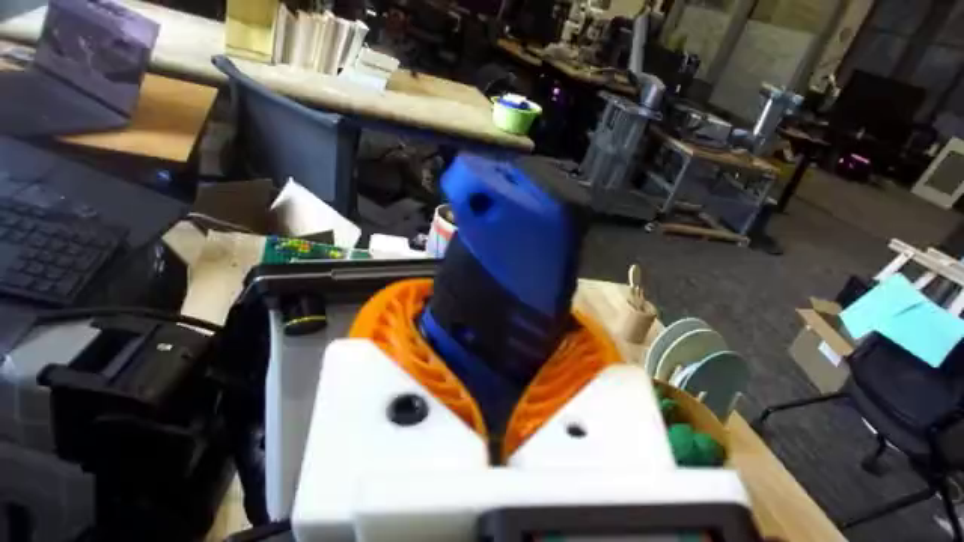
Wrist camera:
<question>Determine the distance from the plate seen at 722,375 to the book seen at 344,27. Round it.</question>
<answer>Around 205 cm, point to point.</answer>
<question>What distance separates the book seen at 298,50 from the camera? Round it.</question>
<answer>Estimated at 224 cm.</answer>
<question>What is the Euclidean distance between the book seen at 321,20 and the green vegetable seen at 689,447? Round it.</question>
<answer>Best guess: 218 cm.</answer>
